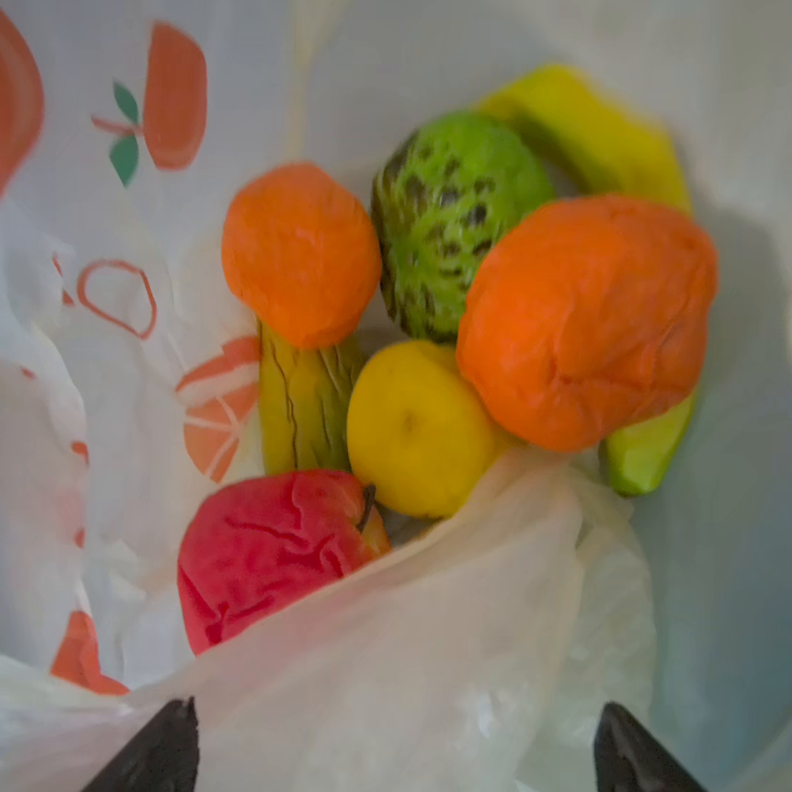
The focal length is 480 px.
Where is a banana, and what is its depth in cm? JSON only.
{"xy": [304, 378], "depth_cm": 19.7}
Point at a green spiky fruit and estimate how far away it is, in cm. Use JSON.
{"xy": [462, 181], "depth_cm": 15.7}
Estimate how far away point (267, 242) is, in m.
0.16
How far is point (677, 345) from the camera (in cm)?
14.1
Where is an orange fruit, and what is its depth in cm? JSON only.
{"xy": [581, 351], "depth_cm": 13.1}
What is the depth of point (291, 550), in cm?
15.9
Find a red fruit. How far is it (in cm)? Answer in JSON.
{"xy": [276, 539], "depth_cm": 16.2}
